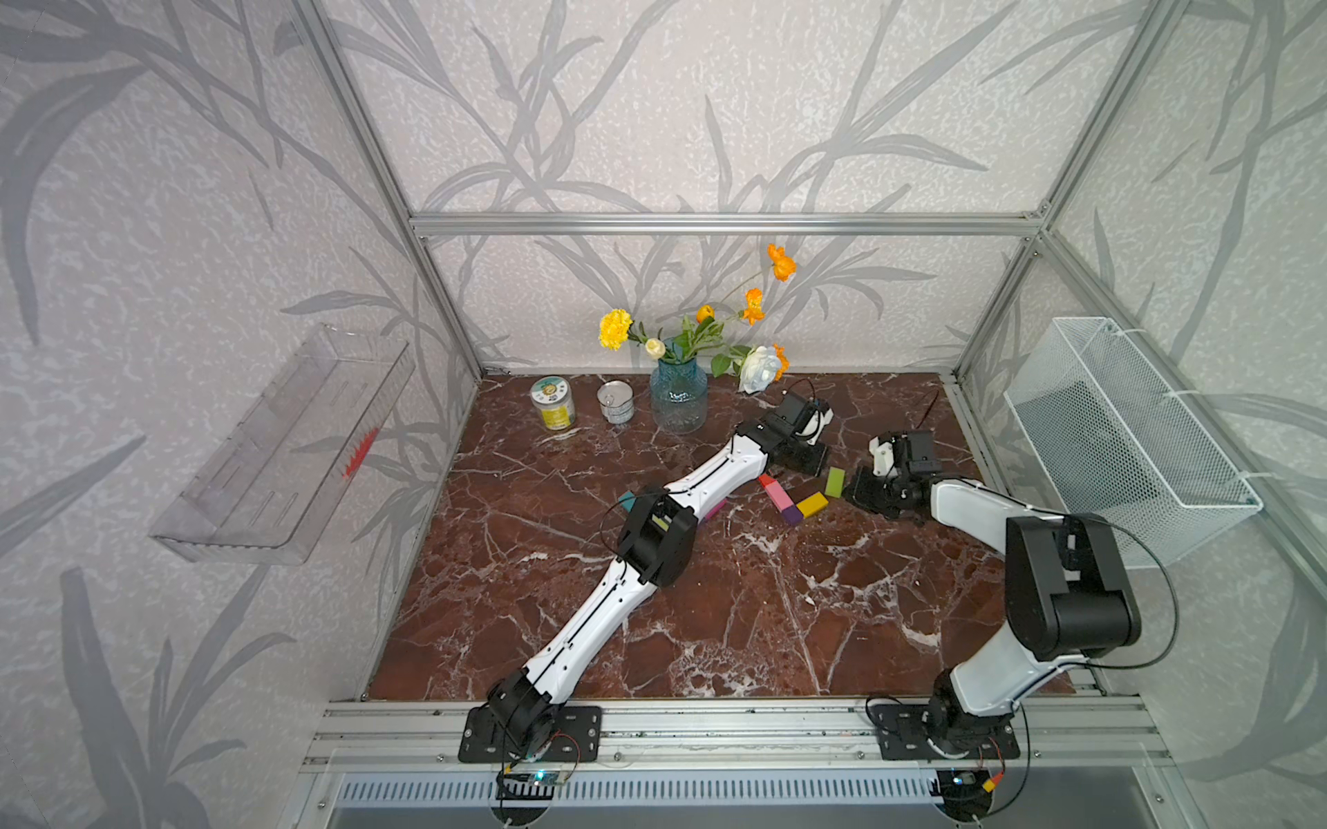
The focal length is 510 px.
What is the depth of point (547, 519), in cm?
97.9
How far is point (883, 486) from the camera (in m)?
0.839
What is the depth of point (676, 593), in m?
0.893
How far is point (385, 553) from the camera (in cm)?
92.8
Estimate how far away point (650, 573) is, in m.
0.691
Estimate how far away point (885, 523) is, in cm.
97.8
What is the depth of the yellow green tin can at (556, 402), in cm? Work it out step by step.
True size ~ 12.4 cm
Edges: (543, 376), (568, 428)
Apparent size = sqrt((568 - 543)**2 + (428 - 376)**2) = 58 px
Depth = focal length * true size / apparent size = 510 * 12.4 / 58 = 109.0 cm
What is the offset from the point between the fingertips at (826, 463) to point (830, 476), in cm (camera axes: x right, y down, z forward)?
0.7, 2.5, -0.4
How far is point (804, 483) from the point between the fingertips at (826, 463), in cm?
6.0
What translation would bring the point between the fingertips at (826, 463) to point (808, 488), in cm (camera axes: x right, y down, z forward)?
-3.8, 5.0, -0.7
